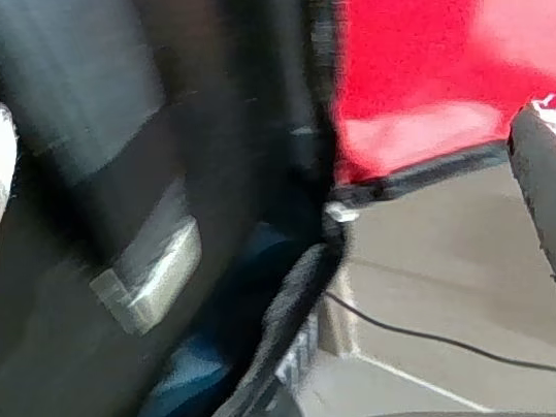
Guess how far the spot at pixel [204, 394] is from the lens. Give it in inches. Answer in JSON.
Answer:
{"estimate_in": 9.4}
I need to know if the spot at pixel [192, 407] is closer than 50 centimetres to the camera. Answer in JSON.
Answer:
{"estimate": true}
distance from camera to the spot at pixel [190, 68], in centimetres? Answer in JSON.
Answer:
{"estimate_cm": 17.2}
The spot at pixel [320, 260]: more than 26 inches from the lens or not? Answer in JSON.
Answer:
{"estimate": false}
